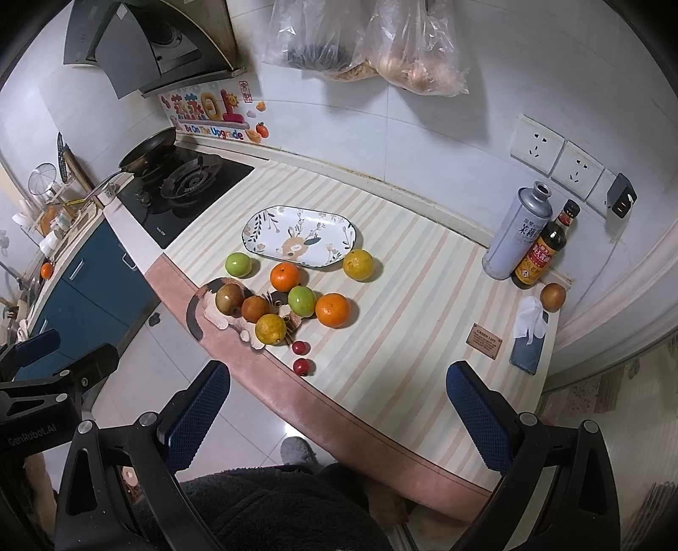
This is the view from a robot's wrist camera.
Checking: how far is the tabletop seen at (423, 296) from the empty plate seen at (298, 234)? (Unit: centimeters) Round it.
=> approximately 32cm
Is the tabletop seen at (423, 296) further away from the camera than the empty plate seen at (298, 234)? (yes/no)
=> no
Range to the surface at (529, 286)? (Unit: centimeters) Round it.
=> approximately 49cm
What distance is the surface at (130, 375) from the camera at? (Unit: centimeters) Round it.
=> approximately 123cm
Compute the depth of the surface at (359, 471) in camera coordinates. (Unit: centimeters) Round it.
=> approximately 37cm
